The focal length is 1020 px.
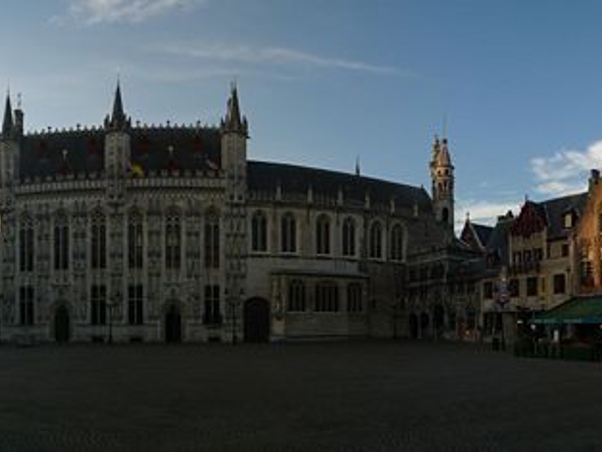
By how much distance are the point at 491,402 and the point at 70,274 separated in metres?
58.2

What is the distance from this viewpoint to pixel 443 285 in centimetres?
7980

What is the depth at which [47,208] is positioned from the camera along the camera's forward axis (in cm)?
7858

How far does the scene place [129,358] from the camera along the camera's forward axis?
152 feet

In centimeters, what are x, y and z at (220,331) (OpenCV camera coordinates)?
(-609, 793, 7640)

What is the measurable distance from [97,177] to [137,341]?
42.4 ft

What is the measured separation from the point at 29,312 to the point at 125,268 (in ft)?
29.3

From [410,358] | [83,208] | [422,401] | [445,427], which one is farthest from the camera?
[83,208]

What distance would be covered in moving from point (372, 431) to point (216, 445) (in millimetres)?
3198

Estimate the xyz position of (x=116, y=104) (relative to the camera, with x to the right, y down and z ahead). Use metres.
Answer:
(-14.40, -9.44, 78.84)

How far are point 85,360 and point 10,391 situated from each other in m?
18.3

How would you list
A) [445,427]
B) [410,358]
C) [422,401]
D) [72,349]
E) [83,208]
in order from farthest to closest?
[83,208], [72,349], [410,358], [422,401], [445,427]

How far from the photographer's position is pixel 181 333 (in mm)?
76660

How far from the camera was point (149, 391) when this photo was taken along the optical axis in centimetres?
2648

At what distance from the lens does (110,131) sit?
7838cm

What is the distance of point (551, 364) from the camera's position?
40.3 meters

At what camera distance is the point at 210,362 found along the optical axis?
4238 centimetres

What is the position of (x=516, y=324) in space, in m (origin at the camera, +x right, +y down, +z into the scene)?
(14.27, 6.52, 68.91)

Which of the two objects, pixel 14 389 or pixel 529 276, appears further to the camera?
pixel 529 276

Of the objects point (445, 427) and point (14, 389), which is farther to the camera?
point (14, 389)

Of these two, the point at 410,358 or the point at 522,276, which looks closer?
the point at 410,358

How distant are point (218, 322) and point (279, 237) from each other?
8.43 metres

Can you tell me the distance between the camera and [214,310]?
76995mm
